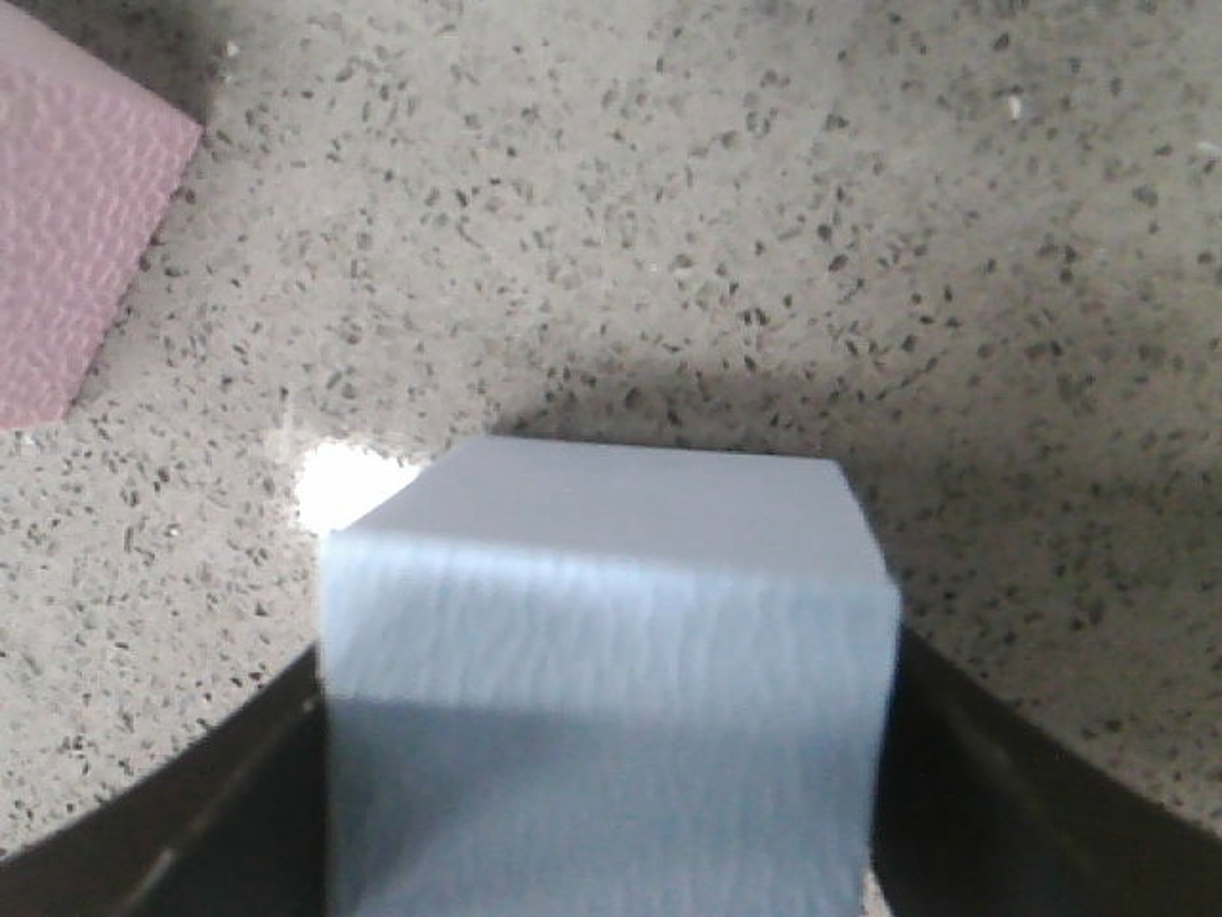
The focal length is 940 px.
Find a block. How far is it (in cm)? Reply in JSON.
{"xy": [602, 652], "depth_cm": 9.7}
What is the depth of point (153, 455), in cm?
16.9
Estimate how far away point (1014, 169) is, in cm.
14.3
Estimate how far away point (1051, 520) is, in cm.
14.8
